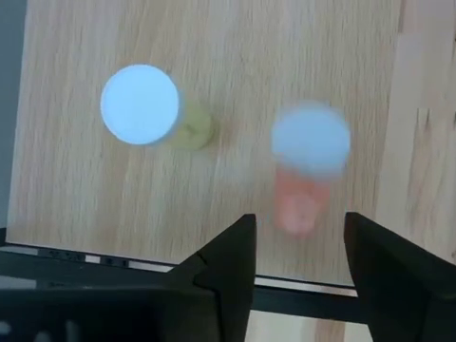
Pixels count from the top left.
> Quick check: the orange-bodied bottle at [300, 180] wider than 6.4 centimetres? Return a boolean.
False
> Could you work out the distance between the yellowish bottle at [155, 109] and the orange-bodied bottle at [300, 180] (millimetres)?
Approx. 83 millimetres.
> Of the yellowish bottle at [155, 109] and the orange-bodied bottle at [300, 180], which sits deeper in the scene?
The orange-bodied bottle.
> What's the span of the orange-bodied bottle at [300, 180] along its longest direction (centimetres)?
Approx. 6.6 centimetres.
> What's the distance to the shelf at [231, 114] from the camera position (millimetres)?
Approx. 160 millimetres.
